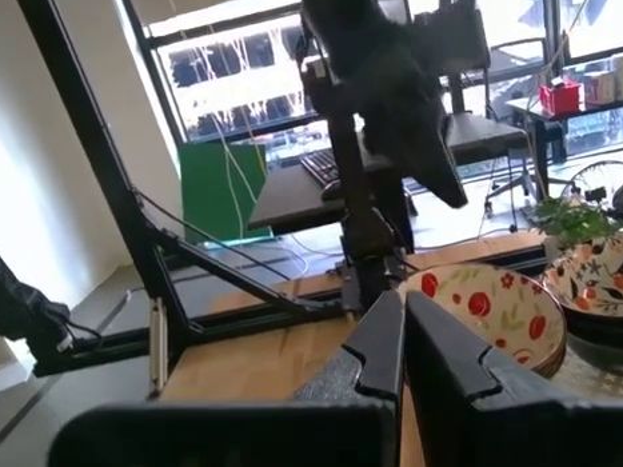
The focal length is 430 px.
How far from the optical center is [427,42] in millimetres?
319

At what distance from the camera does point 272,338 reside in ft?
2.54

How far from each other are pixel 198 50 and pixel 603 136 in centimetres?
334.3

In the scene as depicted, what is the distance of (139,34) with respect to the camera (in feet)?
11.77

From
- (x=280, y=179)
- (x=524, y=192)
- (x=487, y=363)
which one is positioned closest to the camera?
(x=487, y=363)

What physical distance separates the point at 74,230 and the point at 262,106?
1783mm

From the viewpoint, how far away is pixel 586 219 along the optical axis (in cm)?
60.7

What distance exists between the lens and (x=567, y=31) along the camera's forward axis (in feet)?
10.05

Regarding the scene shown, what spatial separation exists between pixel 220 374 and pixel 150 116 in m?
3.25

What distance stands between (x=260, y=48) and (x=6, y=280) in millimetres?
3244

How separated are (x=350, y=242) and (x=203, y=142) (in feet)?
9.65

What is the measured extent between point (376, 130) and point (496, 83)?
3.28 metres

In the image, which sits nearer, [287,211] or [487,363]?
[487,363]

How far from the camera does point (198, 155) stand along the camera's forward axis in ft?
11.33

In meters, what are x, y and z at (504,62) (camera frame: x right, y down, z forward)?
(1.510, -1.341, 3.204)

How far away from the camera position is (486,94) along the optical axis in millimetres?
3022

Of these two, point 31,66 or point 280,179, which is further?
point 31,66

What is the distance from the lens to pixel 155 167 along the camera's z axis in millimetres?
3666

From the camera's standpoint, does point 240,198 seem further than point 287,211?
Yes

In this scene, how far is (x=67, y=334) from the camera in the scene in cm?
87.8

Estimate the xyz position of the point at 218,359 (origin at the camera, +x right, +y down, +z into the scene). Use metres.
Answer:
(-0.155, 0.214, 0.757)

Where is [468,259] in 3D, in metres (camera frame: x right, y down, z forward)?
(0.312, 0.051, 0.823)

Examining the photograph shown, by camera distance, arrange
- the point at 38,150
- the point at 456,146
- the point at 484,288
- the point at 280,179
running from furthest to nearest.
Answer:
1. the point at 38,150
2. the point at 280,179
3. the point at 456,146
4. the point at 484,288
